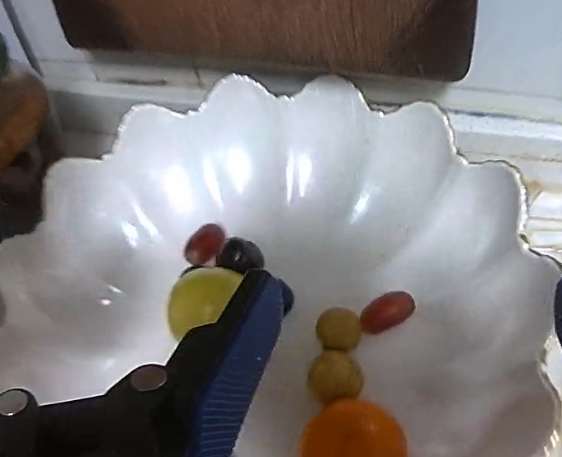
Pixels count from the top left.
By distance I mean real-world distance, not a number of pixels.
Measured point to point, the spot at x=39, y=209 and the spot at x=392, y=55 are 223 millimeters apart.
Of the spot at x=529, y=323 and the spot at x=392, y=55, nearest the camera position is the spot at x=529, y=323.
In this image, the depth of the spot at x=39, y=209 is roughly 287 millimeters.
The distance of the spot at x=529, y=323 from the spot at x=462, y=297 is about 51 millimeters.
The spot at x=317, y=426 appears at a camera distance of 205 millimeters.
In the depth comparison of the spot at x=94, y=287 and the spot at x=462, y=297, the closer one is the spot at x=462, y=297.
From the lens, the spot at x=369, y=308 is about 255 millimeters away.
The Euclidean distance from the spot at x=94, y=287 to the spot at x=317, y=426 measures 159 millimeters.
